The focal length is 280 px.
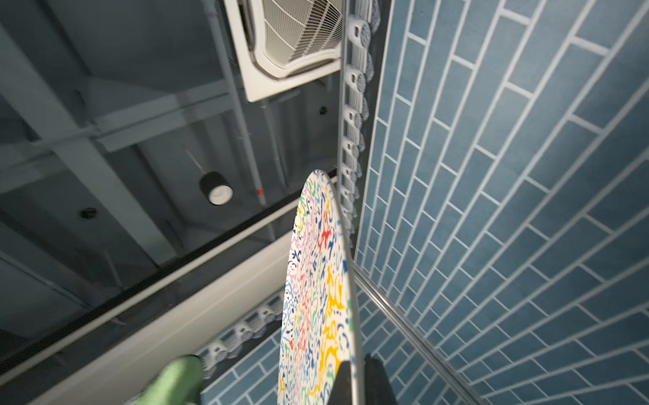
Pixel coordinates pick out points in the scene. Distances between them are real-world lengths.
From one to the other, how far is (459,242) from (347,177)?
0.329 m

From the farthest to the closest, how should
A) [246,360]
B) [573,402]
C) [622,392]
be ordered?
[246,360]
[573,402]
[622,392]

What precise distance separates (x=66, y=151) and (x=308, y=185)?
5.761 feet

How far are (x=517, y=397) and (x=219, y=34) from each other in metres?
1.693

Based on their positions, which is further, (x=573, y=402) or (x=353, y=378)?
(x=573, y=402)

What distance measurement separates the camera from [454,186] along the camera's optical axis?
47.2 cm

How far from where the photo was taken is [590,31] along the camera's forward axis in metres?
0.254

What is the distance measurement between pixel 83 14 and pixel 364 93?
1.512 meters

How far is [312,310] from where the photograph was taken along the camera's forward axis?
159 millimetres

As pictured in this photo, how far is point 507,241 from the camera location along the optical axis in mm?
432

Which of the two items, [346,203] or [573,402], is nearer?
[573,402]

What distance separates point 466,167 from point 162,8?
1702 mm

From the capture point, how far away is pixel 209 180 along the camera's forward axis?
1672 millimetres

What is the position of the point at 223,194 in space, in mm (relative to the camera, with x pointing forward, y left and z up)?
(1682, 575, 39)

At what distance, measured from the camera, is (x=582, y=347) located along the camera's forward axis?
1.306ft

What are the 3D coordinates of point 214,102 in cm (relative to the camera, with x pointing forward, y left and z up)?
(177.5, 65.3, 56.0)

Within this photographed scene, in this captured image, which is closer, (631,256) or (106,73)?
(631,256)

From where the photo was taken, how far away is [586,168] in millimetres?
302

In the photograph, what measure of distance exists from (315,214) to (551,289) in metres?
0.456

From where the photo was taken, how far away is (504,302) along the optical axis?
49.1 cm

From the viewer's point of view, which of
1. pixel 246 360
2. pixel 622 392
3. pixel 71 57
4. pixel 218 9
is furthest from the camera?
pixel 71 57

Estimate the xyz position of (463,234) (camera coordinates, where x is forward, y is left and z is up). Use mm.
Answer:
(504, -270, -57)

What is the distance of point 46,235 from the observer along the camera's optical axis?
1746 mm
